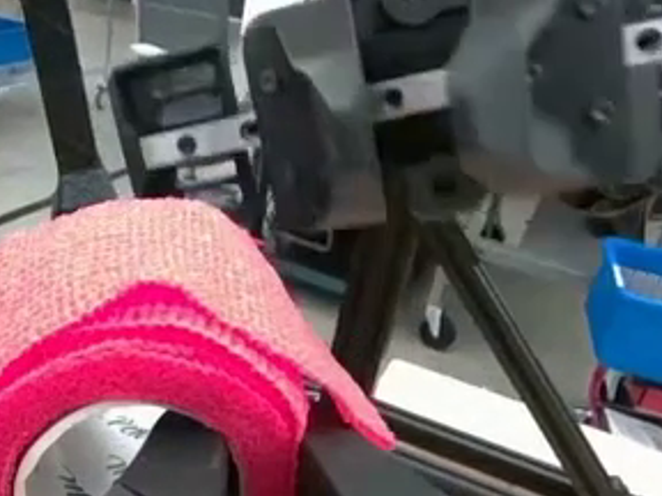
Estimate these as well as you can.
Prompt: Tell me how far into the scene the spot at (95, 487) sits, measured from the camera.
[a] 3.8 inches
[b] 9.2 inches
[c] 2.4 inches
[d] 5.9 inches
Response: a

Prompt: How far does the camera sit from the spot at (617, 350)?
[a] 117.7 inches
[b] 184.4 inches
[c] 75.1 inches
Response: c

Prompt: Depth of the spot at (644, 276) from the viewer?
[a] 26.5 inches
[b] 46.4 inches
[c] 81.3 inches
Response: c

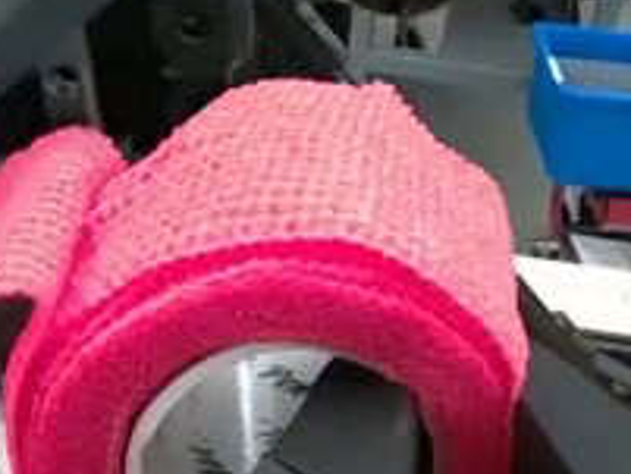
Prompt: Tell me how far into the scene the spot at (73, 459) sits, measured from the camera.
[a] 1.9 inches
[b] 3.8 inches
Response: b

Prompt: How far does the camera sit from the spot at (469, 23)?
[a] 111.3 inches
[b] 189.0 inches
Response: a

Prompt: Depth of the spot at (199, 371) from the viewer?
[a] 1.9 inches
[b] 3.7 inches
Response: b

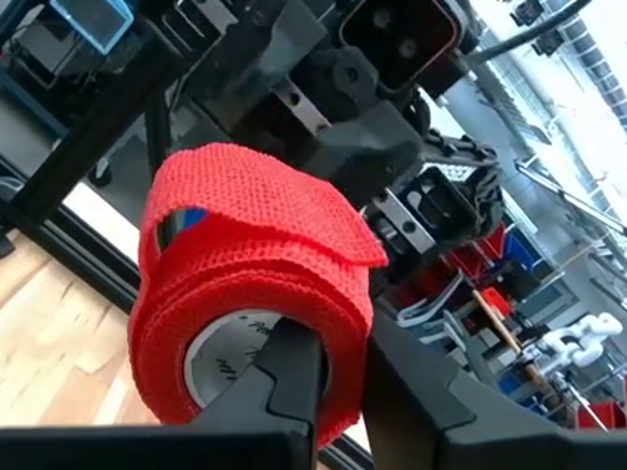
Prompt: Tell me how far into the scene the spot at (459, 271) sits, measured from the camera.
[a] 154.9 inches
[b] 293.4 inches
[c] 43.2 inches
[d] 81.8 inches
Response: a

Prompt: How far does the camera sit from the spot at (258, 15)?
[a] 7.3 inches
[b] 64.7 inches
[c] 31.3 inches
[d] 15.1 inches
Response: a

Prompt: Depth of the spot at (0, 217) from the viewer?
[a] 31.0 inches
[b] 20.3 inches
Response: b

